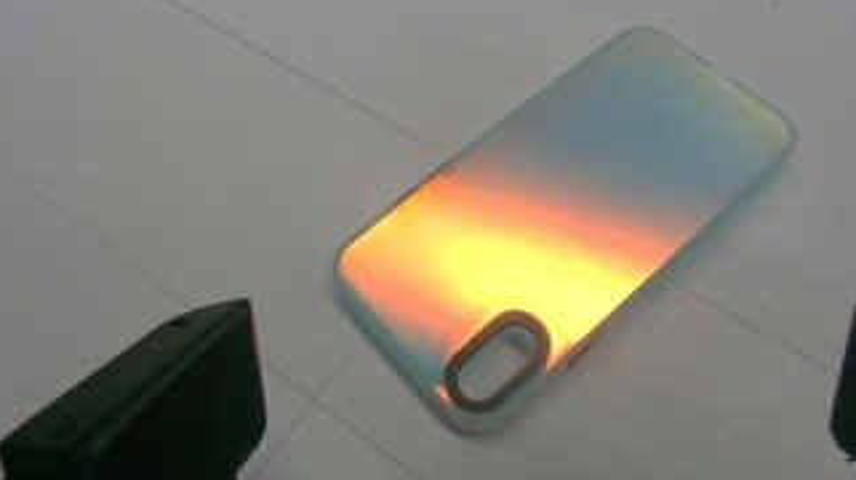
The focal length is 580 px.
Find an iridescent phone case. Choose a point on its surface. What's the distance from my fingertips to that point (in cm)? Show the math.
Where the fingertips would meet: pixel (538, 324), depth ≈ 11.2 cm
Iridescent phone case: pixel (556, 233), depth ≈ 19.1 cm
Ahead = object depth - fingertip depth = 19.1 - 11.2 = 7.9 cm
Right of the fingertips ≈ 1.2 cm
Down from the fingertips ≈ -2.5 cm
Total distance = √(ahead² + right² + down²) = √(7.9² + 1.2² + (-2.5)²) = 8.4 cm
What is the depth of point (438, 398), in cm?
17.3
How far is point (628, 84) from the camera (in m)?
0.21
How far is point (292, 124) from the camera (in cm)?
21.3
